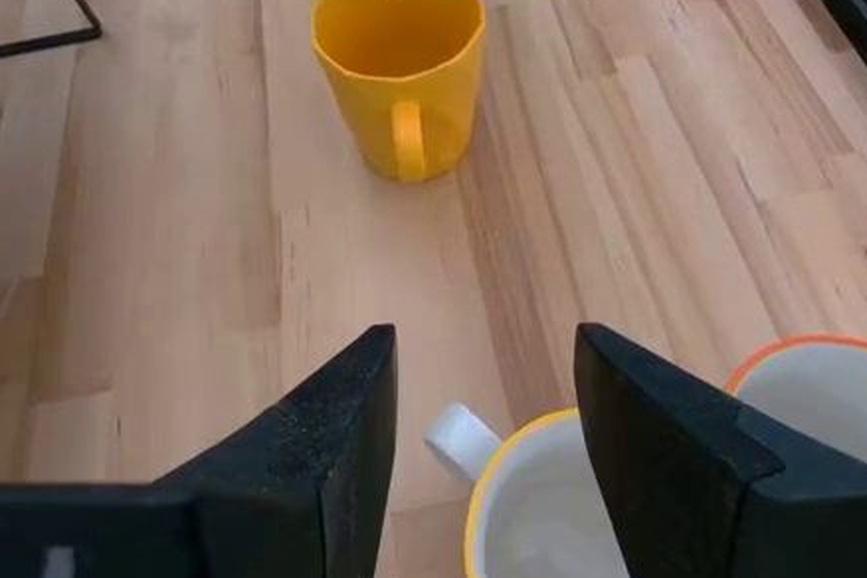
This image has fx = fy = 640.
[request] Suppose a robot drags the orange-rimmed mug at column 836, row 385 a little to the right. Relative to the image, is that toward the centre or away from the centre?
[reply] Away from the centre
[request] A puck slides from the orange-rimmed mug horizontally toward the left border of the image. Will it go over the image's central vertical line?
[reply] Yes
